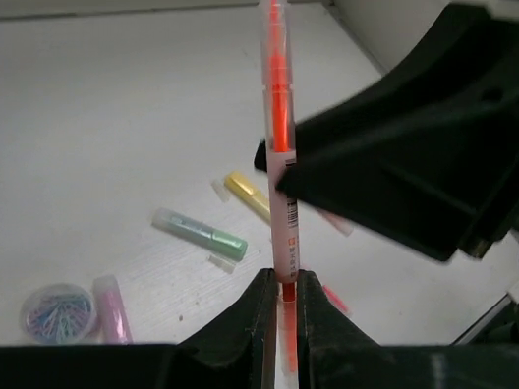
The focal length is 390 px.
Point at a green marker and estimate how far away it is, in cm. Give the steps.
Position in the image: (222, 244)
Opposite edges: (154, 214), (245, 253)
Apparent size = sqrt((245 - 154)^2 + (253 - 214)^2) = 99 px
Real size ≈ 12.0 cm
Depth = focal length * real size / apparent size = 390 * 12.0 / 99 = 47.3 cm
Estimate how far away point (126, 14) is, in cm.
61.5
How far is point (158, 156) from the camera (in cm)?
51.1
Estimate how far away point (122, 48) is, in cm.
57.7
